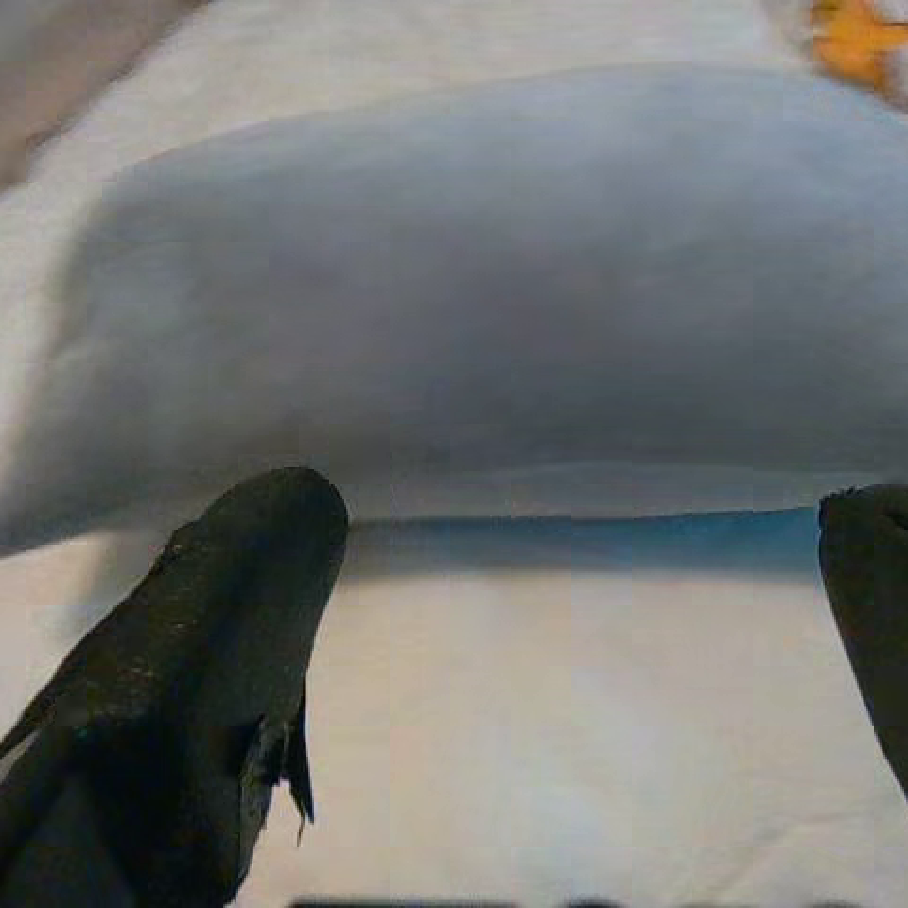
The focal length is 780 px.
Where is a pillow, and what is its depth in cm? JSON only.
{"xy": [630, 292], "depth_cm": 25.3}
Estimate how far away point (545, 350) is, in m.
0.26
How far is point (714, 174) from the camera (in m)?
0.26
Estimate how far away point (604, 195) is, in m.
0.26
